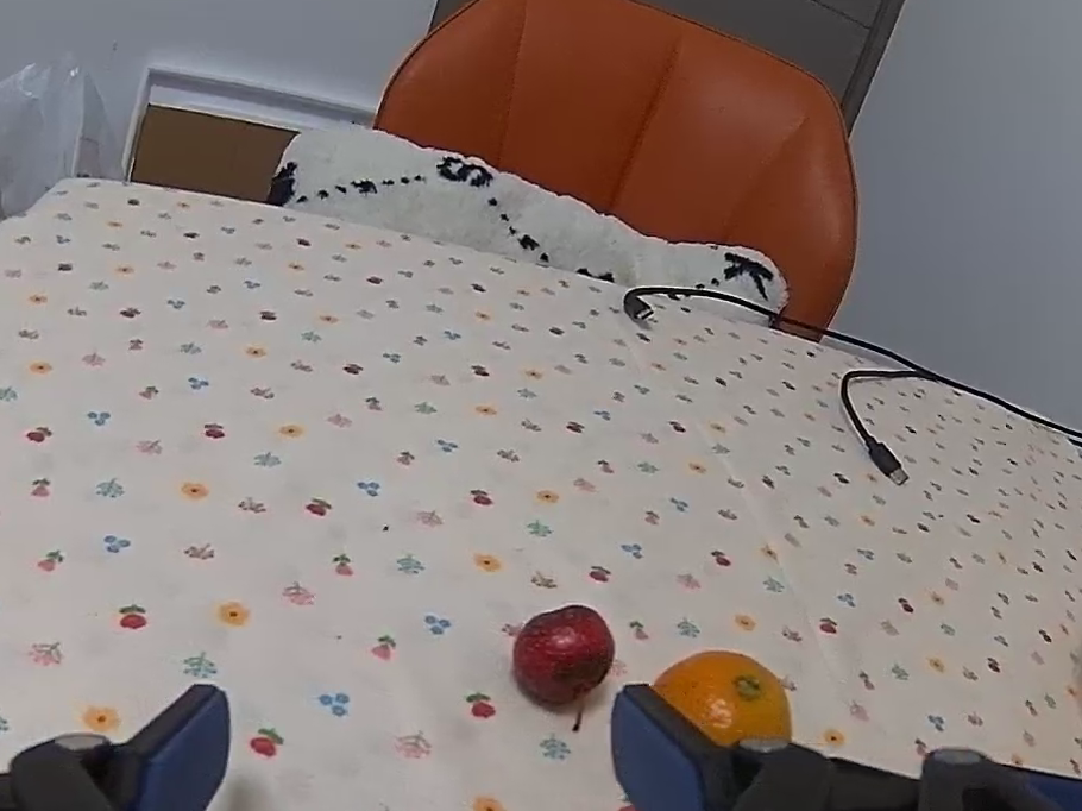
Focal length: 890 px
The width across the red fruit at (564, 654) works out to 1.0 inches.
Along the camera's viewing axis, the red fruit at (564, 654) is 8.4 inches out.
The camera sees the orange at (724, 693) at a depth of 7.7 inches.
